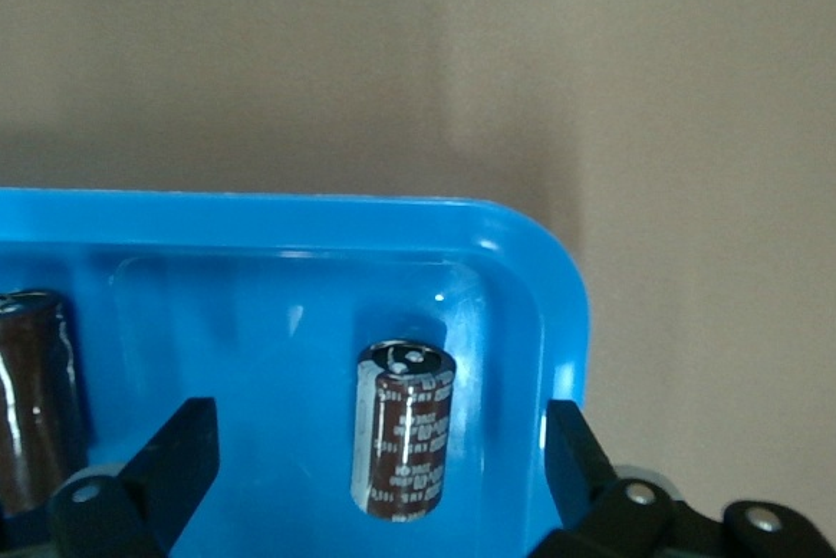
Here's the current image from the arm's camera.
- Find a capacitor and give the pixel.
- (402, 429)
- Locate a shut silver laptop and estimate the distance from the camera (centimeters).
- I don't see any shut silver laptop in this image.
